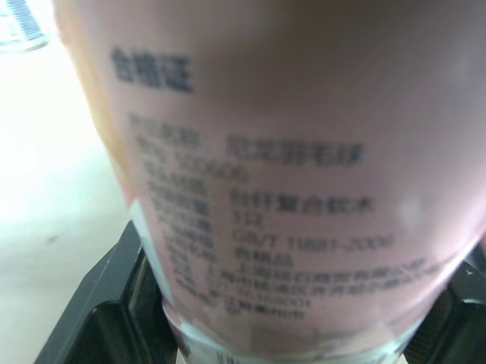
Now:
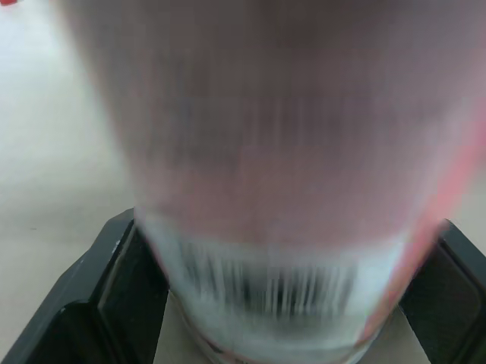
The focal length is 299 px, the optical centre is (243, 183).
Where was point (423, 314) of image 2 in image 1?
on the gripper
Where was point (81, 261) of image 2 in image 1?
on the gripper
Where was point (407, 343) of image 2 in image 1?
out of view
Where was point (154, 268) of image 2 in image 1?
on the gripper
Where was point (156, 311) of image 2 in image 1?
on the gripper
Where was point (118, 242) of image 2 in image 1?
on the gripper
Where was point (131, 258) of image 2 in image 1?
on the gripper
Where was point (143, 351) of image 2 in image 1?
on the gripper
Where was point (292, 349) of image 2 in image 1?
out of view
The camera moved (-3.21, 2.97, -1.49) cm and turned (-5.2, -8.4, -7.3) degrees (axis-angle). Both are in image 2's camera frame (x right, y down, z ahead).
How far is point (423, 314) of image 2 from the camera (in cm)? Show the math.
In image 1: it moves with the camera, so can't triangulate
Depth by eye ≈ 7.0 cm
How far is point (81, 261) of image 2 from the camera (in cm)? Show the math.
In image 1: it moves with the camera, so can't triangulate
Depth by eye ≈ 6.0 cm
